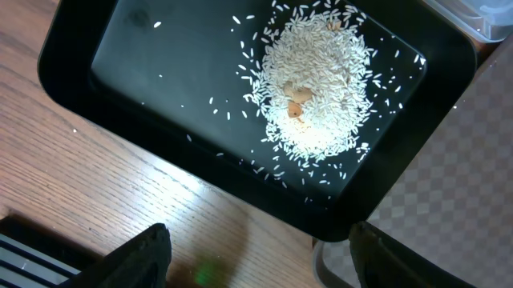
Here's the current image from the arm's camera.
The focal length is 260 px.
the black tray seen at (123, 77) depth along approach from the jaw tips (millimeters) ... 147
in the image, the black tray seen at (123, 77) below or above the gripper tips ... above
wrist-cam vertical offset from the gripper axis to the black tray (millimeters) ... up by 28
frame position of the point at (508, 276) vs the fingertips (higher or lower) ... lower
